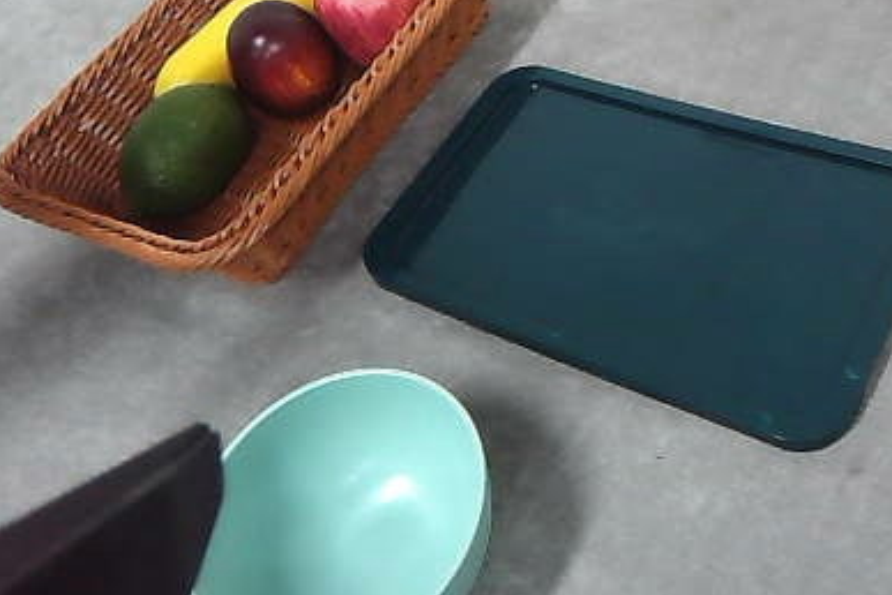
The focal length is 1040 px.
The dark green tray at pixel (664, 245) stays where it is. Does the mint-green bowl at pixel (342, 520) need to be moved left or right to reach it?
right
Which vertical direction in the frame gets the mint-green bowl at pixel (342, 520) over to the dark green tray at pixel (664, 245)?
up
